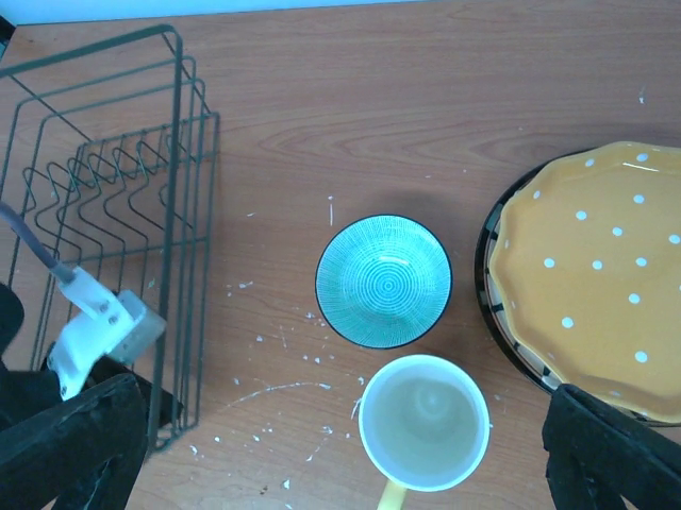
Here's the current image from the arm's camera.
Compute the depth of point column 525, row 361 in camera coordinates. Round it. About 29 cm.
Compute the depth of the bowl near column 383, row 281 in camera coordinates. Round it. About 38 cm.
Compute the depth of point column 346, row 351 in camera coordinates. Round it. About 39 cm.
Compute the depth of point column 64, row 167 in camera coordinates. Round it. About 56 cm.
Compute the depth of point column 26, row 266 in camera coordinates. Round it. About 52 cm.
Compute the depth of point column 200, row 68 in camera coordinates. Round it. About 55 cm.
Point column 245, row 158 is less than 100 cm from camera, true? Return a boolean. True
